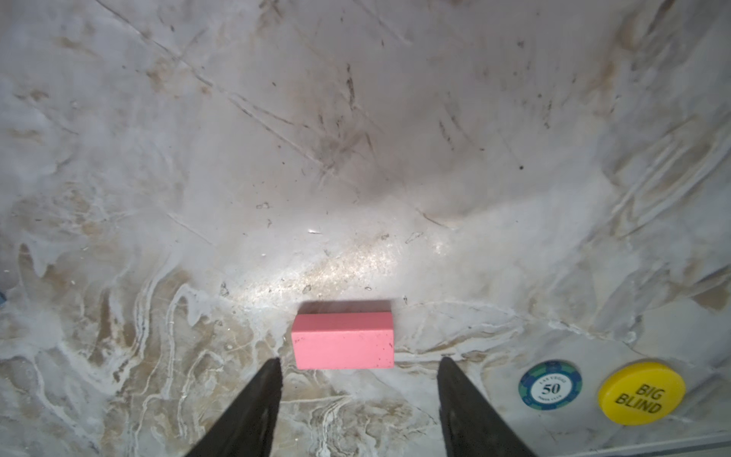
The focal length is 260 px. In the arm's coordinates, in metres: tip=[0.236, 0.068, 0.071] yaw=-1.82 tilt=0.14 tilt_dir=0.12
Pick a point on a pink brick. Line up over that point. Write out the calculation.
Pink brick: at (339, 340)
Spot straight below the gripper: (367, 281)
Error right in the image ≈ -0.017 m
Error up in the image ≈ -0.028 m
Image right, in the arm's axes = (cos(yaw), sin(yaw)) = (cos(-1.82), sin(-1.82)) = (-0.247, -0.969)
Image up, in the arm's axes = (-sin(yaw), cos(yaw)) = (0.969, -0.247)
Move = error right × image right + error up × image up = -0.017 × (-0.247, -0.969) + (-0.028) × (0.969, -0.247) = (-0.023, 0.023) m
New position = tip + move = (0.236, 0.068) + (-0.023, 0.023) = (0.213, 0.091) m
Length of the move = √((-0.023)² + 0.023²) = 0.033 m
Lined up before moving (within 0.02 m)? 0.033 ≥ 0.02, so no
